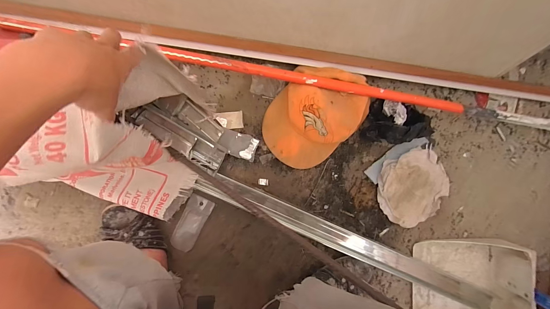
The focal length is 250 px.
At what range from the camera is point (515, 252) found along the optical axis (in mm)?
536

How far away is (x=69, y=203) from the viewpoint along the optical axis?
516 millimetres

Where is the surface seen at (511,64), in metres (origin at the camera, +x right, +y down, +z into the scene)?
(0.492, -0.188, 0.520)

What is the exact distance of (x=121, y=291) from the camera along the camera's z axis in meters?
0.232

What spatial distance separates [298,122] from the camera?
524 millimetres

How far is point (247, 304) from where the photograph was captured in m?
0.552

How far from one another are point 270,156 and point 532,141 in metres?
0.657

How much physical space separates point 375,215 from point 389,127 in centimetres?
21.9

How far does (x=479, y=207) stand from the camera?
2.006ft

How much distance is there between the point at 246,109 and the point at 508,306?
0.760 meters

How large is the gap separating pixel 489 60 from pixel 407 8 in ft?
0.786

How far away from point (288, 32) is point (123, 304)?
18.80 inches

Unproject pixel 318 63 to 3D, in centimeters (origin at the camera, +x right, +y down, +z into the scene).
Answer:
(9.1, -19.2, 52.7)

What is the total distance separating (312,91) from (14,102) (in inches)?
16.84

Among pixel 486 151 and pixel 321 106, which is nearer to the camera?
pixel 321 106

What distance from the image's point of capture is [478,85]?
1.865ft

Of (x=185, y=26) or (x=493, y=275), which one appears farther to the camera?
(x=493, y=275)

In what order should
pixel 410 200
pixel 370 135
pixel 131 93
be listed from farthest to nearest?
pixel 410 200, pixel 370 135, pixel 131 93

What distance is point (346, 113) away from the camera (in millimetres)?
506

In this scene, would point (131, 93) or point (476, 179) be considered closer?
point (131, 93)

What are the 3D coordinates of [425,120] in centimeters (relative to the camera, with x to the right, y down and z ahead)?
(30.1, -6.7, 49.7)

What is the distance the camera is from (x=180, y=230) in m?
0.540

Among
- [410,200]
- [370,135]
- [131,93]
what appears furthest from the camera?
[410,200]
